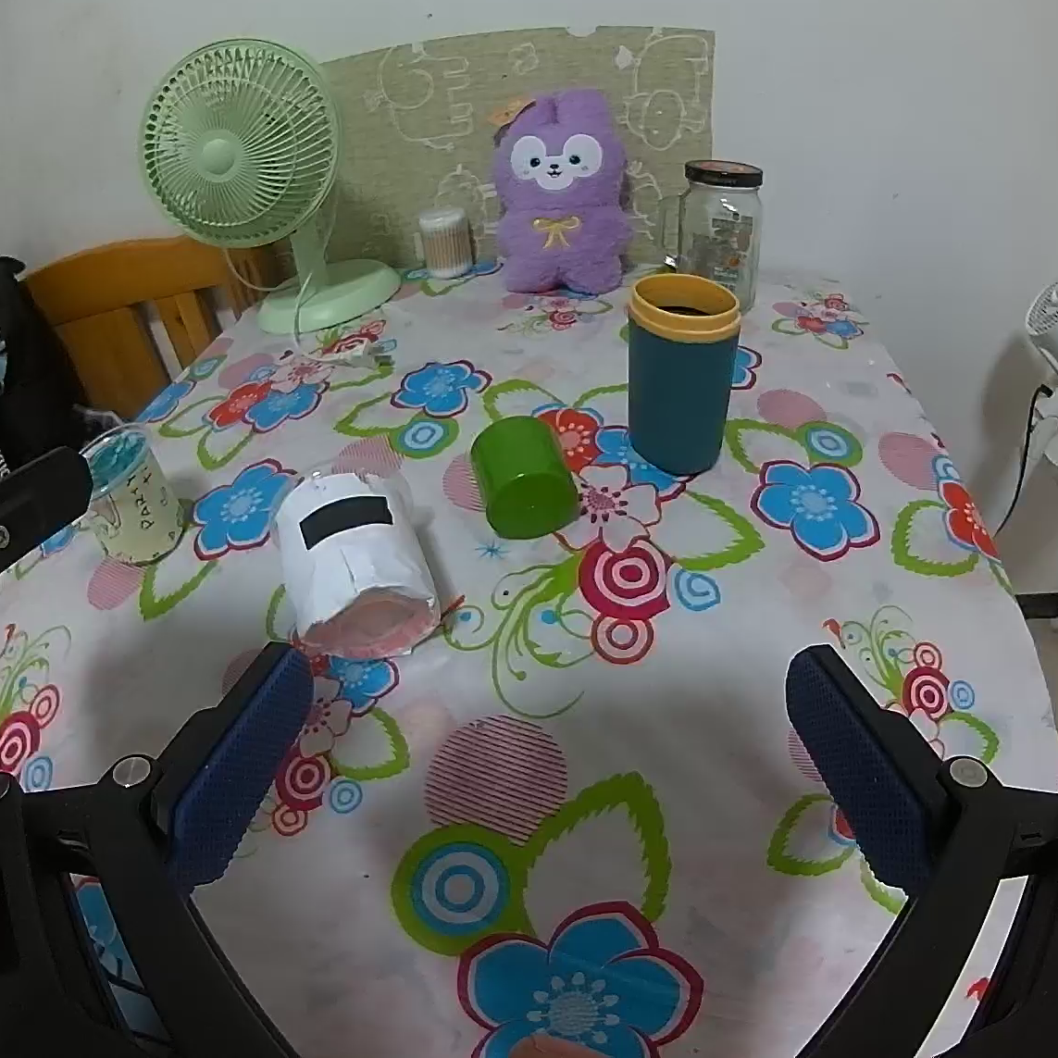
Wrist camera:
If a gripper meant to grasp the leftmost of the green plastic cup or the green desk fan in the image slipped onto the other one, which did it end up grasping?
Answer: The green plastic cup
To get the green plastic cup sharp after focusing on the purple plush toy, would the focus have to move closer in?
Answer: Yes
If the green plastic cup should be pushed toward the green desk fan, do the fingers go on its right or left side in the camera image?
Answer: Right
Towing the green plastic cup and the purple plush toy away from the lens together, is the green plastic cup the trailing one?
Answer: Yes
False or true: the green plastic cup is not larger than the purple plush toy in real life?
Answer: True
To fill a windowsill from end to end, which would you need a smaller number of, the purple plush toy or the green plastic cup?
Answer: The purple plush toy
